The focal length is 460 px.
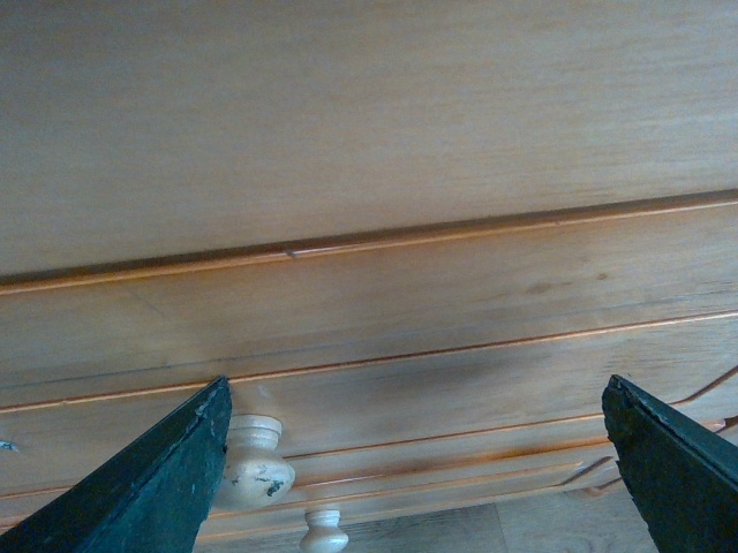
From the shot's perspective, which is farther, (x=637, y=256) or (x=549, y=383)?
(x=549, y=383)

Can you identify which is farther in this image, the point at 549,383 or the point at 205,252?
the point at 549,383

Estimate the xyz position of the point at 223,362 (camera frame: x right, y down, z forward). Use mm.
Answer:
(-30, 16, 93)

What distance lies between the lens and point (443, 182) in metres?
0.06

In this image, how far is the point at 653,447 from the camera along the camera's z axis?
83mm

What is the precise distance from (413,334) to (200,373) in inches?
1.81

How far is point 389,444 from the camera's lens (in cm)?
15.5

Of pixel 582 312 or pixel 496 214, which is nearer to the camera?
pixel 496 214

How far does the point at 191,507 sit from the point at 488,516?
41.6 centimetres

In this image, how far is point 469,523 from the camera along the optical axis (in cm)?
42.4

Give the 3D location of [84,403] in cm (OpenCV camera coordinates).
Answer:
(-6.3, 2.7, 10.1)

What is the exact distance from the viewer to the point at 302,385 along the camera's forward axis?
0.11 m

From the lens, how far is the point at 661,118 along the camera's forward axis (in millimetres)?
57

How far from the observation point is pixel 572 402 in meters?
0.14

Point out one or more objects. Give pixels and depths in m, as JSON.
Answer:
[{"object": "pale knob", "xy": [248, 462], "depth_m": 0.108}]

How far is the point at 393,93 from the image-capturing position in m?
0.05

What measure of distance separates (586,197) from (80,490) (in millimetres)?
84

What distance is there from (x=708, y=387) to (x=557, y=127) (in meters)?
0.14
